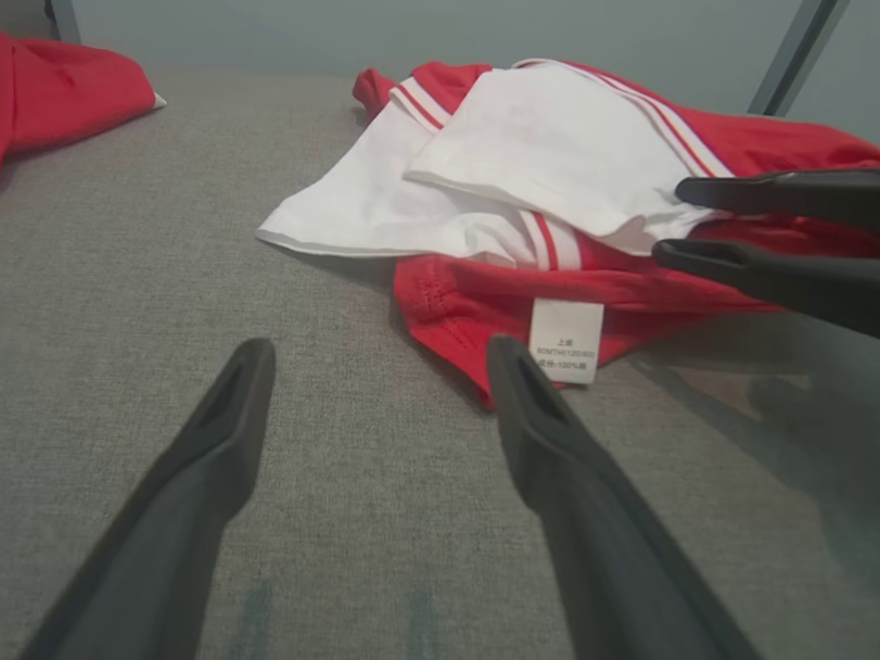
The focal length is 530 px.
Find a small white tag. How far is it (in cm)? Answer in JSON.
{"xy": [565, 324], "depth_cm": 20.0}
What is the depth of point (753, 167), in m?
0.226
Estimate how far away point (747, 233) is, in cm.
20.1
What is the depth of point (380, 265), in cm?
24.1
